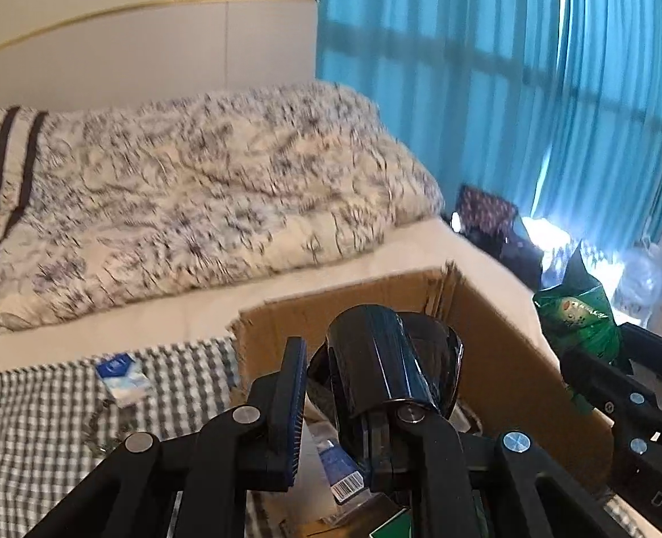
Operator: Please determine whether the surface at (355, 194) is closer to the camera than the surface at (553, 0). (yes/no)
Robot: yes
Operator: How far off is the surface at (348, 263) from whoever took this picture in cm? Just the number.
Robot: 61.4
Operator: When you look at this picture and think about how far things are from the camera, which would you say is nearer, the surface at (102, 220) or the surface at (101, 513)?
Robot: surface at (101, 513)
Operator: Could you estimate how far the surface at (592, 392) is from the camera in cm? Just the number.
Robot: 11.3
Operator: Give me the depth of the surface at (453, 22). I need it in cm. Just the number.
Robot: 126.5
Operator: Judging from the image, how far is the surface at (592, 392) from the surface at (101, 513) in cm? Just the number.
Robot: 17.1
